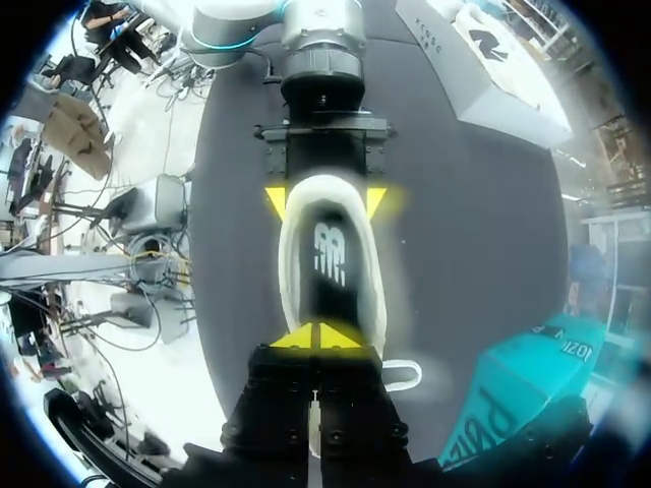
dist point (227, 194) to the dark insole at (329, 269): 15.7 centimetres
the dark insole at (329, 269)-point (386, 355) closer to camera: the dark insole at (329, 269)
estimated depth of point (461, 331): 22.8 centimetres
point (250, 125) z-depth: 24.5 centimetres
